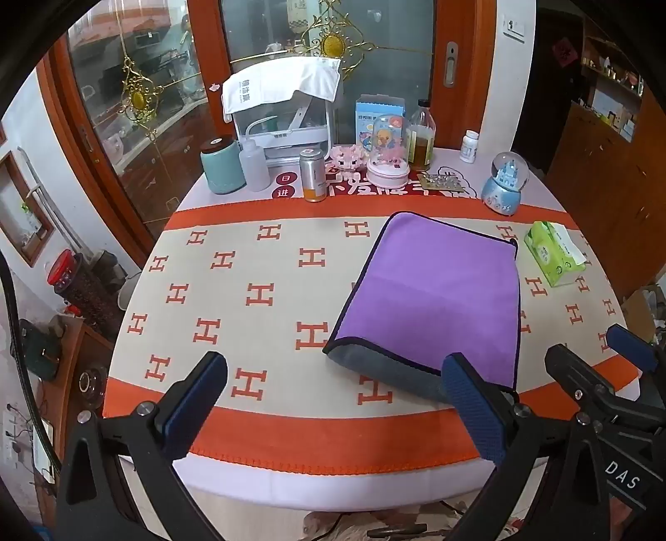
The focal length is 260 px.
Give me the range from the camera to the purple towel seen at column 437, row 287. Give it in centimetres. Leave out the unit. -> 39.5
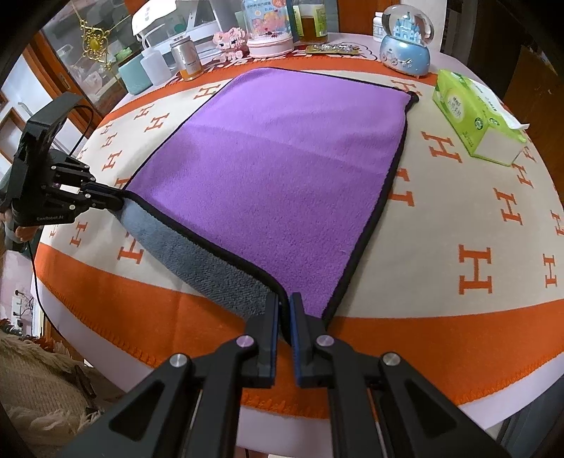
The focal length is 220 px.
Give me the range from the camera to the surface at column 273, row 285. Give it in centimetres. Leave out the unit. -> 12.6
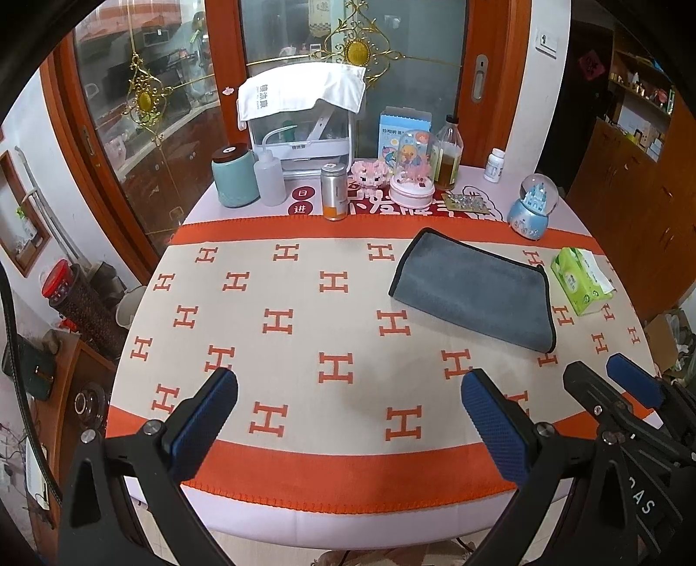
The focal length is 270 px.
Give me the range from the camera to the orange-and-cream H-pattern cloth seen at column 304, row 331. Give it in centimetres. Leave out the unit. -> 38.9
